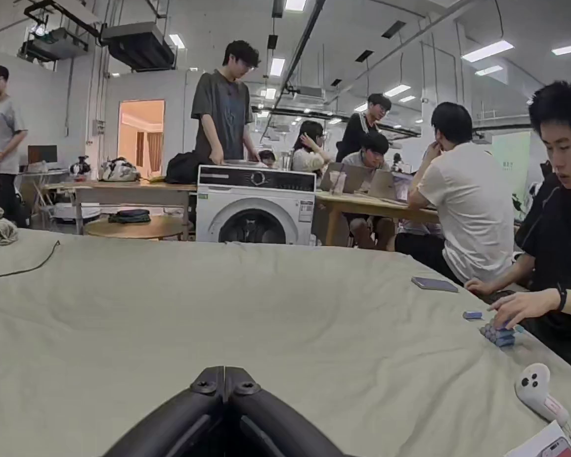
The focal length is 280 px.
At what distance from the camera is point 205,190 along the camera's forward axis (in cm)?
132.5

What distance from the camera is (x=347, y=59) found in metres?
7.608

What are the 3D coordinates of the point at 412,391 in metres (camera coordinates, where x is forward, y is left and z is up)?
(0.335, -0.192, -0.222)

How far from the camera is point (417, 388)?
1.118 ft

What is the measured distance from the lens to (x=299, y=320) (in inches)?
19.95

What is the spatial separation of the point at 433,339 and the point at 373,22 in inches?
321.60

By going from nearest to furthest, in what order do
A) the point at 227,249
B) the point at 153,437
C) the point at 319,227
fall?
the point at 153,437
the point at 227,249
the point at 319,227

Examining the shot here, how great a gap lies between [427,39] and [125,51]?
667.1cm

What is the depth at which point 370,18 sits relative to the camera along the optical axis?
5854 mm

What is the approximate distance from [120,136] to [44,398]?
6.736 meters

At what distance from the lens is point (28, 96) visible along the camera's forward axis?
339.3 cm

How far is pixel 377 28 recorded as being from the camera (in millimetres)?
6367

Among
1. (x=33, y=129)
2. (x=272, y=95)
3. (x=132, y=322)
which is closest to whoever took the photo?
(x=132, y=322)

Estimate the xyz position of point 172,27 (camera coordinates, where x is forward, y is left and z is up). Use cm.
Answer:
(572.4, 258.7, 531.0)

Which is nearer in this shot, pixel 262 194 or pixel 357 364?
pixel 357 364

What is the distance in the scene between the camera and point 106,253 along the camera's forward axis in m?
0.714

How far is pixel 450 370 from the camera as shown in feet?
1.265

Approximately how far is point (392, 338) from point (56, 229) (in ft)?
13.119

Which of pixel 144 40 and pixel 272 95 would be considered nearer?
pixel 144 40

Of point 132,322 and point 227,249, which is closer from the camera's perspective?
point 132,322

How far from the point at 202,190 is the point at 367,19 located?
745.0 cm

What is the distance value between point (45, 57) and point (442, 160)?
6.949 m

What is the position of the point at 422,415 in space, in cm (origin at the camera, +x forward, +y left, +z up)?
(28.9, -19.2, -23.2)
